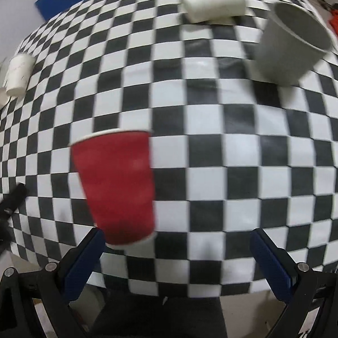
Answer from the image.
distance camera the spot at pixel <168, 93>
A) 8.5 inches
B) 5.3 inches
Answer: A
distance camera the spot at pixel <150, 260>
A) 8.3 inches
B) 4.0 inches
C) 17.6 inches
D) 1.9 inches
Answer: A
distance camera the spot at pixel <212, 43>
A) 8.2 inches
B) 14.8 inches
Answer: A
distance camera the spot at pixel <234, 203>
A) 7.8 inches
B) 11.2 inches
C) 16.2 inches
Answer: A
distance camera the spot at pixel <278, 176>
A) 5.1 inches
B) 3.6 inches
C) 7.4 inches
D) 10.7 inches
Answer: C
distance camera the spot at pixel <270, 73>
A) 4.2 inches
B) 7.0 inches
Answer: B
